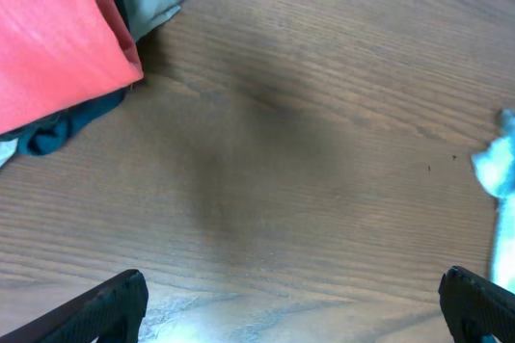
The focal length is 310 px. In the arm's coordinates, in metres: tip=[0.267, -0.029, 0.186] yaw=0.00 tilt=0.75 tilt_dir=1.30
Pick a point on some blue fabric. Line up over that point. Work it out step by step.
Blue fabric: at (42, 139)
Going straight down, the gripper lands at: (239, 264)
Error right in the image ~ -0.161 m
Error up in the image ~ 0.096 m
Image right, in the arm's axes = (cos(yaw), sin(yaw)) = (cos(0.00), sin(0.00)) = (1.000, 0.000)
Image up, in the arm's axes = (-sin(yaw), cos(yaw)) = (0.000, 1.000)
Move = error right * image right + error up * image up = -0.161 * (1.000, 0.000) + 0.096 * (0.000, 1.000) = (-0.161, 0.096) m
Target = tip + move = (0.267, -0.029) + (-0.161, 0.096) = (0.106, 0.067) m
Length of the move = sqrt((-0.161)**2 + 0.096**2) = 0.187 m
Lined up already (within 0.02 m)? 0.187 >= 0.02, so no
